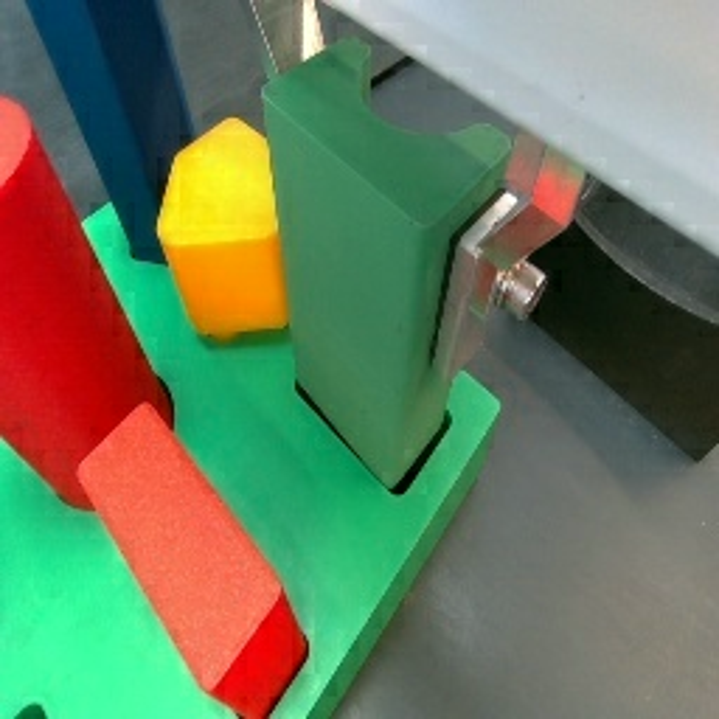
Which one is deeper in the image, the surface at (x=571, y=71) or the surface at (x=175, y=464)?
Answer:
The surface at (x=175, y=464).
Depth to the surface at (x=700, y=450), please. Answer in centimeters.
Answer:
22.3 cm.
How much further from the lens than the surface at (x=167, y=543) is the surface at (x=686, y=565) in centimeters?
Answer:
9.2 cm.
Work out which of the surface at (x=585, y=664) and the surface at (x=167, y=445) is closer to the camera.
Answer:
The surface at (x=167, y=445).
